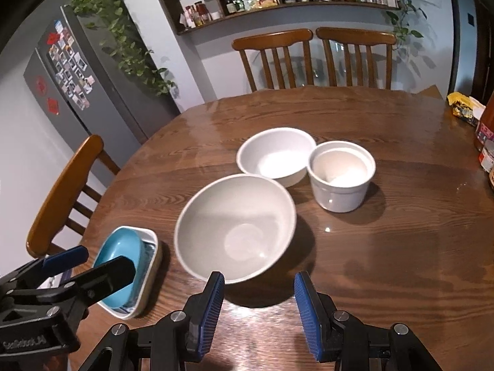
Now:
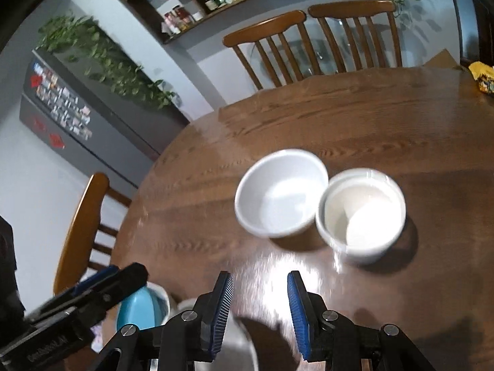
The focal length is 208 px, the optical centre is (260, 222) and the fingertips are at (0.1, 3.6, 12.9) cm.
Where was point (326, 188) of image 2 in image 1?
[316, 148]
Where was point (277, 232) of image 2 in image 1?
[272, 178]
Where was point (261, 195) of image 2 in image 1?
[259, 157]
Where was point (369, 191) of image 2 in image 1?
[349, 157]
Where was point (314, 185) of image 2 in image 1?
[303, 154]
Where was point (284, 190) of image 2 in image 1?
[277, 157]
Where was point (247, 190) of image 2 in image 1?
[248, 151]
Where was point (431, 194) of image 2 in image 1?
[399, 175]
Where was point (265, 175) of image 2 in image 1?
[264, 142]
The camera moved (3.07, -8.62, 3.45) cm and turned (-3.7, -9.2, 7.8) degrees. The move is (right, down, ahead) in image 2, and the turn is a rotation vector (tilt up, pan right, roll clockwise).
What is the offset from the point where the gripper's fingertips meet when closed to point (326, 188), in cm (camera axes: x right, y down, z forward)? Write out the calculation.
Match in image 1: (316, 148)
Lens distortion: too large to triangulate
Depth ≈ 18.9 cm
Right of the camera ≈ 6.3 cm
Down from the camera ≈ -3.3 cm
From the fingertips = (right, down, depth) - fingertips = (6.3, -3.3, 18.9) - (0.1, 3.6, 12.9) = (6.2, -6.9, 6.0) cm
Between the fingers? no
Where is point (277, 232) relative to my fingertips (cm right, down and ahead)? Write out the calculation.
Match in image 1: (272, 178)
Lens distortion: small
Corrected for the turn = (272, 178) rotated by (3.7, 9.2, -7.8) degrees = (299, 159)
Shift in y = 159 - 232 = -73 px
Pixels from centre = 159 - 222 = -63 px
Depth = (focal length · move down - pixels from centre · move ahead) / shift = (208 · (-8.62) - (-63) · 3.45) / (-73) = (-1792.96 - (-217.35)) / (-73) = -1575.61 / (-73) = 21.6 cm
Right of the camera = (x - centre x) · depth / focal length = (277 - 260) · 21.6 / 208 = 1.8 cm
Down from the camera = (y - centre y) · depth / focal length = (232 - 222) · 21.6 / 208 = 1.0 cm
From the fingertips = (right, down, depth) - fingertips = (1.8, 1.0, 21.6) - (0.1, 3.6, 12.9) = (1.7, -2.6, 8.7) cm
Between the fingers? no
